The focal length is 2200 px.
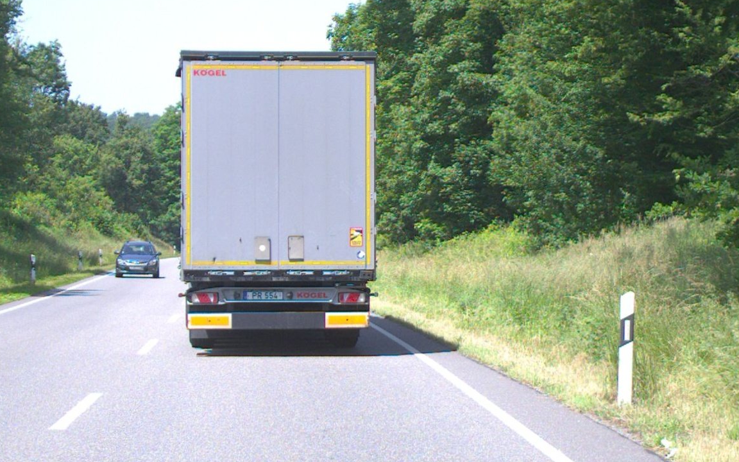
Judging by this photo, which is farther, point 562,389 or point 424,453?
point 562,389

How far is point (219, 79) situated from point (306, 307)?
4.41 metres

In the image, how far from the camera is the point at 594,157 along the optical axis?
53.2 meters

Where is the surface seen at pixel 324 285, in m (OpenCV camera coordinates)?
(-0.64, 0.77, 31.17)

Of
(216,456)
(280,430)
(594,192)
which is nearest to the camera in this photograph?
(216,456)

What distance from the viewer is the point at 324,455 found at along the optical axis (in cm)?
1553

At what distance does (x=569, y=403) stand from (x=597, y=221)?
32110 mm

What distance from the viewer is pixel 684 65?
164ft

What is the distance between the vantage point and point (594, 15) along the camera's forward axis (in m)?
52.0

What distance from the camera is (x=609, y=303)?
3297 cm

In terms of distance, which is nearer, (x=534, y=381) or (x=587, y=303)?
(x=534, y=381)

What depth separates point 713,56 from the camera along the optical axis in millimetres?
49452

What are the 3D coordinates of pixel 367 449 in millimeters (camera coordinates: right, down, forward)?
(-12, 1594, 16133)

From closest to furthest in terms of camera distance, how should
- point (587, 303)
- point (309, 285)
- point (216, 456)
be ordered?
point (216, 456)
point (309, 285)
point (587, 303)

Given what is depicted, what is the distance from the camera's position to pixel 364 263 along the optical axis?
2775 centimetres

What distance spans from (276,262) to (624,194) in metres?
26.8

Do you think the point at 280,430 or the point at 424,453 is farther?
the point at 280,430

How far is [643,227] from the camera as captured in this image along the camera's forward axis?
1801 inches

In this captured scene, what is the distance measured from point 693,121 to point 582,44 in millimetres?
3623

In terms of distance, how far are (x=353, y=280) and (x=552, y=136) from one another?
2533cm

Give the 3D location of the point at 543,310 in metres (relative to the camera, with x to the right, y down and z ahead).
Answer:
(2.95, 1.35, 37.56)

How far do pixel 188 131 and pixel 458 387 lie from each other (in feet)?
22.0

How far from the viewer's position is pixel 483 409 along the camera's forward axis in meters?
19.8
